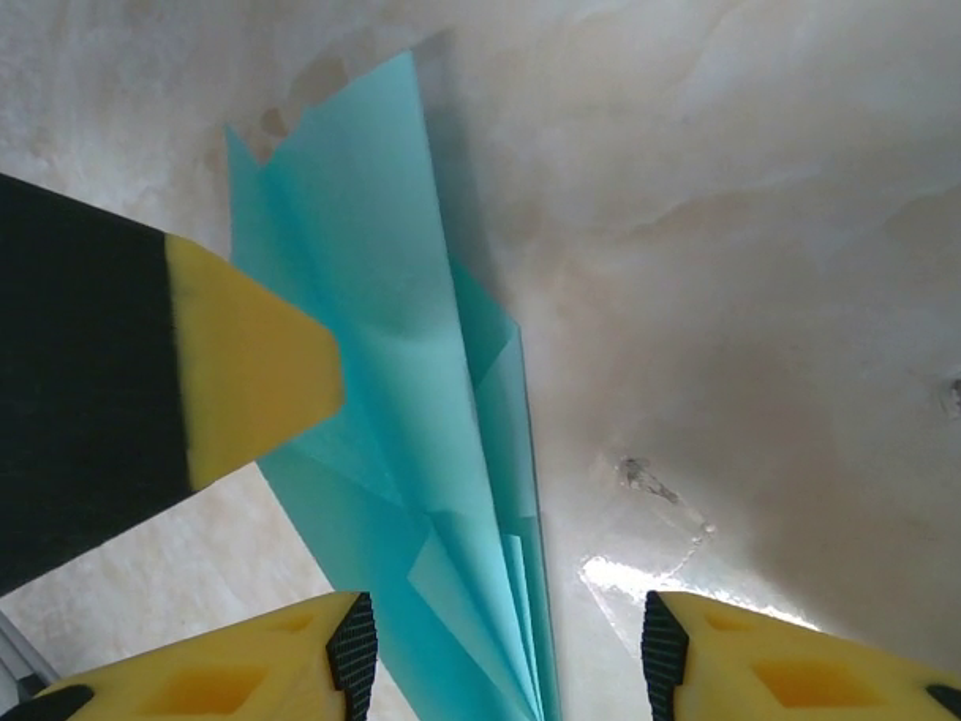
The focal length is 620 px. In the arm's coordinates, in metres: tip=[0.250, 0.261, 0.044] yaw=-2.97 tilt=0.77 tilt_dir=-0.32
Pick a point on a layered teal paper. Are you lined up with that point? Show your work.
Layered teal paper: at (408, 494)
Going straight down, the gripper lands at: (625, 553)
Offset right in the image ≈ -0.055 m
Offset up in the image ≈ 0.002 m
Image right, in the arm's axes = (cos(yaw), sin(yaw)) = (cos(-2.97), sin(-2.97)) = (-0.985, -0.171)
Image up, in the arm's axes = (-sin(yaw), cos(yaw)) = (0.171, -0.985)
Move = offset right × image right + offset up × image up = -0.055 × (-0.985, -0.171) + 0.002 × (0.171, -0.985) = (0.055, 0.007) m
Target = tip + move = (0.250, 0.261) + (0.055, 0.007) = (0.305, 0.268) m
Length of the move = √(0.055² + 0.007²) = 0.055 m
Lined up (within 0.02 m)? 0.055 ≥ 0.02, so no
